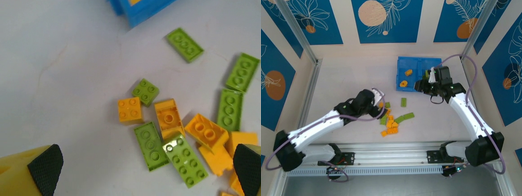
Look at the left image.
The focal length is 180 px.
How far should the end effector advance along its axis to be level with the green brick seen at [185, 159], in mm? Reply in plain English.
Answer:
Depth-wise, along the approach, the green brick seen at [185, 159] lies in front of the fingers by 94 millimetres.
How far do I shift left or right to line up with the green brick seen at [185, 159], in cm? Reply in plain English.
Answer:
The left/right displacement of the green brick seen at [185, 159] relative to the tool tip is 5 centimetres right.
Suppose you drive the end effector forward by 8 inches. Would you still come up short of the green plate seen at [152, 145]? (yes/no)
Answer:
No.
